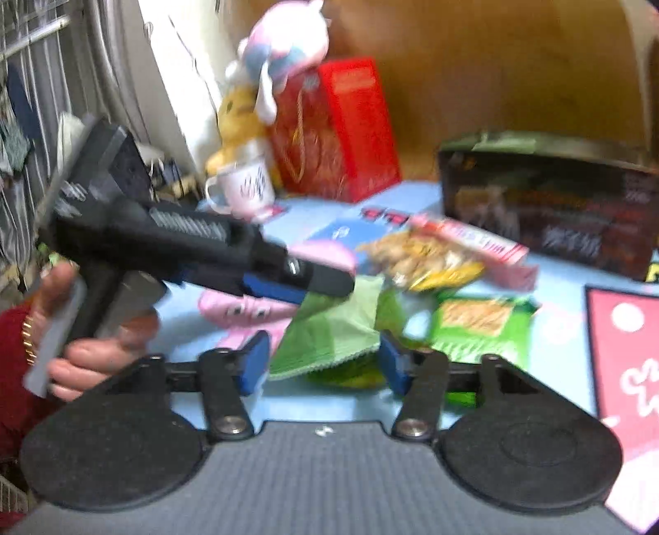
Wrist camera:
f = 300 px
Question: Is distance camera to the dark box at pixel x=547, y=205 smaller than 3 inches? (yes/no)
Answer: No

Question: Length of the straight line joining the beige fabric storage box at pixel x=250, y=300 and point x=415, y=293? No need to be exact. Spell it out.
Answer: No beige fabric storage box visible

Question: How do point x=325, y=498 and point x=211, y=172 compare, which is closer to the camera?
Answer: Point x=325, y=498

